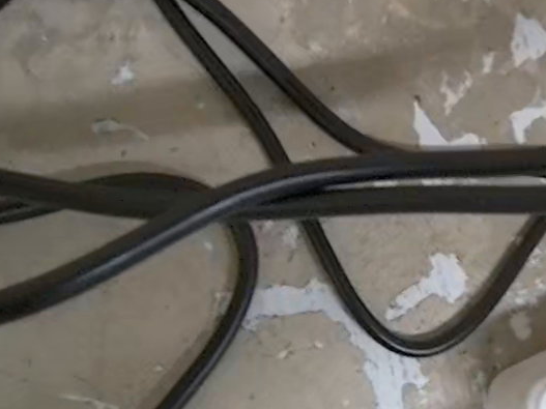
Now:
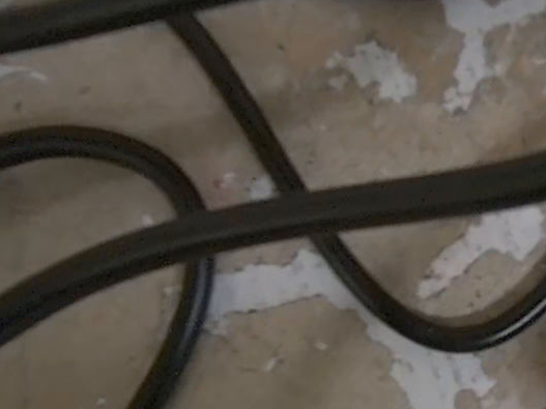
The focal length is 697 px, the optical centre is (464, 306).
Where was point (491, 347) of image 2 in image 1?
[429, 356]
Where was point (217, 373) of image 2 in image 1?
[246, 356]
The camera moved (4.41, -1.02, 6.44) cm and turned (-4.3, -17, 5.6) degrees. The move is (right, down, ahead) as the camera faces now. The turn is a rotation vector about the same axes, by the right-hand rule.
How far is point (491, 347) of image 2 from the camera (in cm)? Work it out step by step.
Match in image 1: (429, 356)
Lens distortion: small
With the camera's turn undone = (429, 356) rotated by (4.3, 17, -5.6) degrees = (642, 297)
Disparity in x = 642 - 491 = 151 px
Pixels from centre = 642 - 464 = 178 px
Depth = (focal length * move right - pixels from centre * move ahead) / disparity = (697 * 4.41 - 178 * 6.44) / 151 = (3073.77 - 1146.32) / 151 = 1927.45 / 151 = 12.8 cm
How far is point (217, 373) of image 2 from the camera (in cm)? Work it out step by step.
Match in image 1: (246, 356)
Lens distortion: small
With the camera's turn undone = (246, 356) rotated by (4.3, 17, -5.6) degrees = (463, 312)
Disparity in x = 463 - 217 = 246 px
Pixels from centre = 463 - 464 = -1 px
Depth = (focal length * move right - pixels from centre * move ahead) / disparity = (697 * 4.41 - (-1) * 6.44) / 246 = (3073.77 - (-6.44)) / 246 = 3080.21 / 246 = 12.5 cm
